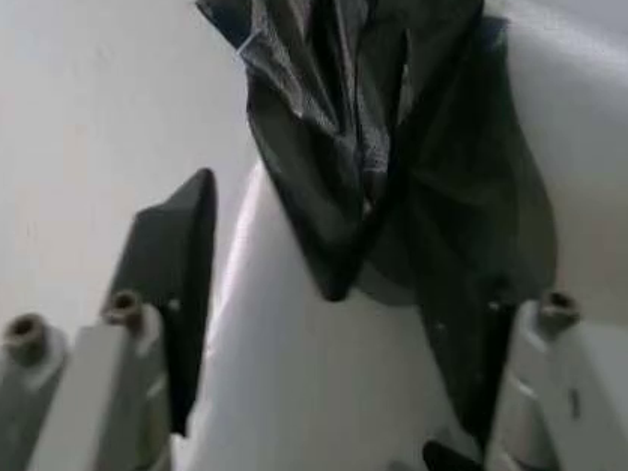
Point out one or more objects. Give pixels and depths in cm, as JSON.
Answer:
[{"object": "black bunched knot", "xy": [353, 92], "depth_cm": 10.7}]

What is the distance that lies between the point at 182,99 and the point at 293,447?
0.11m

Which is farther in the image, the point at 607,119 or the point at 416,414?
the point at 416,414

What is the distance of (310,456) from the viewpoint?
0.17 m

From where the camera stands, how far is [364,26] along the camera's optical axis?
10.5 centimetres

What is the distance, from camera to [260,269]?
0.533 ft

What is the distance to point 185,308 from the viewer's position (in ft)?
0.31

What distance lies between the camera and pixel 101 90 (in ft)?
0.67

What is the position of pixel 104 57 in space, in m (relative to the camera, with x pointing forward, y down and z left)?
(0.198, -0.058, 0.091)

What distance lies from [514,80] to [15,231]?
26.6cm

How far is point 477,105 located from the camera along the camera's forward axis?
0.12 meters

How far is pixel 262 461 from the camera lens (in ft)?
0.56

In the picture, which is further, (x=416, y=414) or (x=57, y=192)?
(x=57, y=192)

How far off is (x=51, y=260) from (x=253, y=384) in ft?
0.53

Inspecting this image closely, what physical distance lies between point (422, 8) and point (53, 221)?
22.0 centimetres

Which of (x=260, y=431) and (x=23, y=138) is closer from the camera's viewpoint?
(x=260, y=431)

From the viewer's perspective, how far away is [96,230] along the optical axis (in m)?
0.24

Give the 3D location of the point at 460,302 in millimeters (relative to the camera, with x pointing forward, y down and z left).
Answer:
(103, 10, -29)
